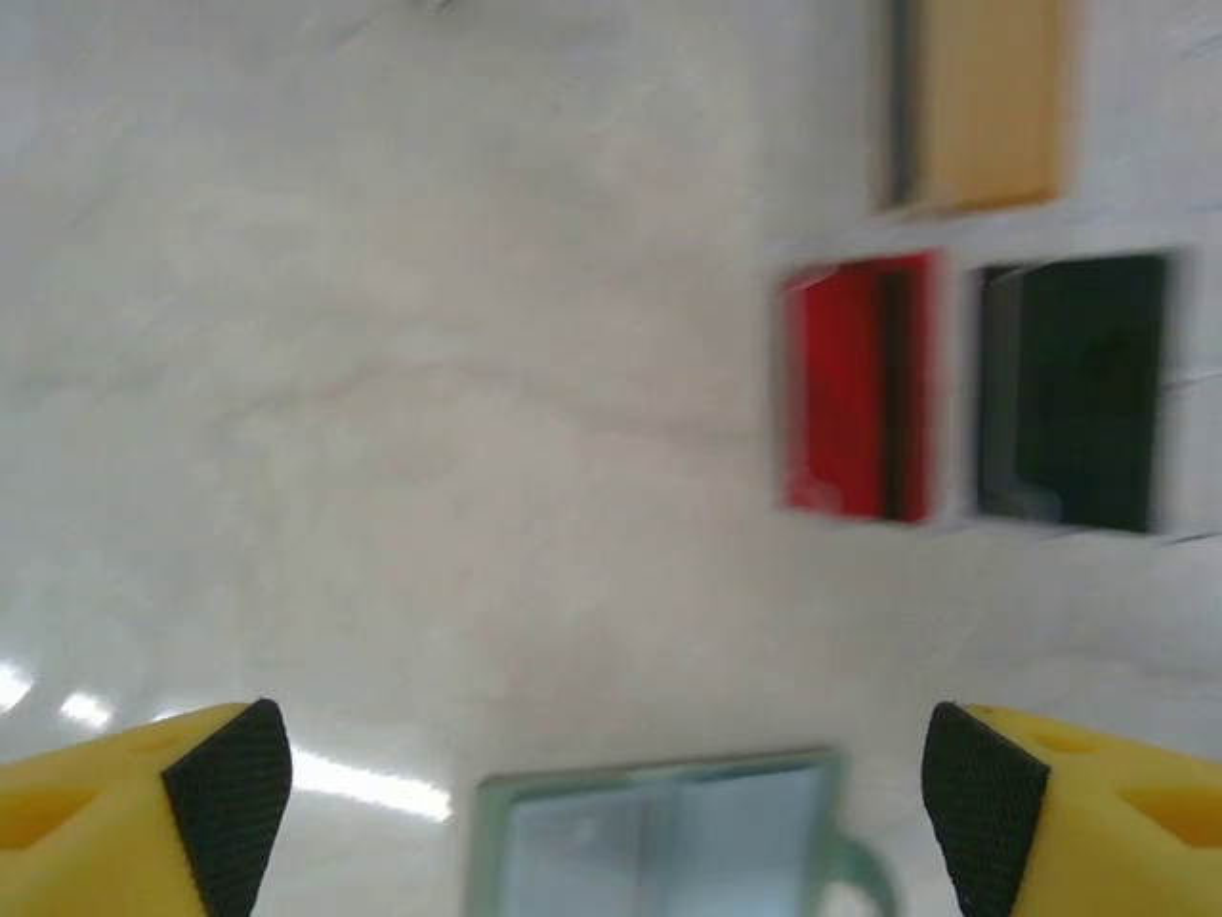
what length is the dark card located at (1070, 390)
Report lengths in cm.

8.1

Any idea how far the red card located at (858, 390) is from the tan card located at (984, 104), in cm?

9.5

